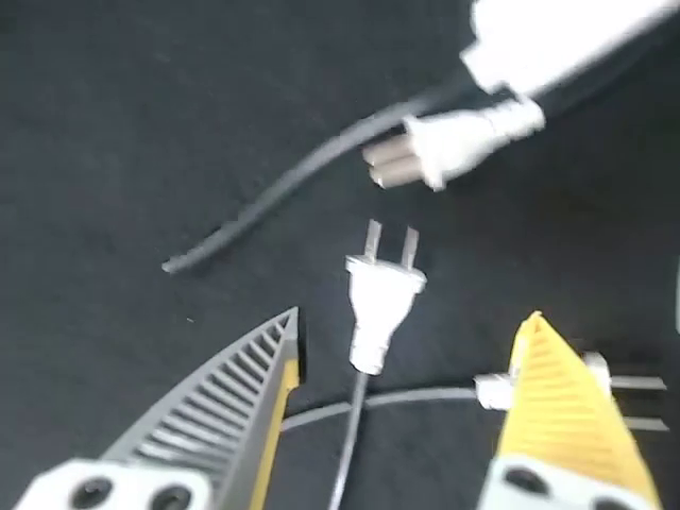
### depth of the white outlet socket located at column 563, row 43 relative to the point at column 565, row 354, how much more
1: 0.8 inches
2: 0.4 inches
1

### Guess how far the loose white two-prong plug located at column 379, row 296 is from the lens.
1: 6.2 inches
2: 13.0 inches
1

### distance from the loose white two-prong plug located at column 379, row 296 to the white outlet socket located at column 563, row 43?
1: 3.5 inches
2: 1.8 inches
1

### Between the point at column 601, row 32 and the point at column 614, row 330, which is nearer the lens?
1: the point at column 614, row 330
2: the point at column 601, row 32
2

### Which one is more in the foreground, the point at column 430, row 426 or the point at column 170, row 432?
1: the point at column 430, row 426
2: the point at column 170, row 432
2

